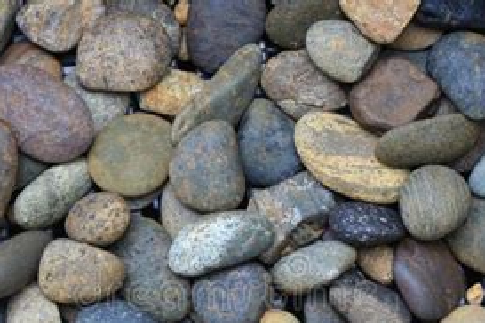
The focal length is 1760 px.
From the viewpoint of this photo, the round stone near column 132, row 155 is 708 mm away.
The direct distance between the surface at column 38, row 16 and the round stone near column 132, row 155 works out to 68 mm.
The distance from the camera to the surface at column 27, row 242 comes out to 696 mm.
Along the camera's viewing axis, the surface at column 121, row 18 is 712 mm out.
The distance from the camera to the surface at column 356, row 208 is 694 mm.
The surface at column 38, row 16 lies at roughly 711 mm from the camera.
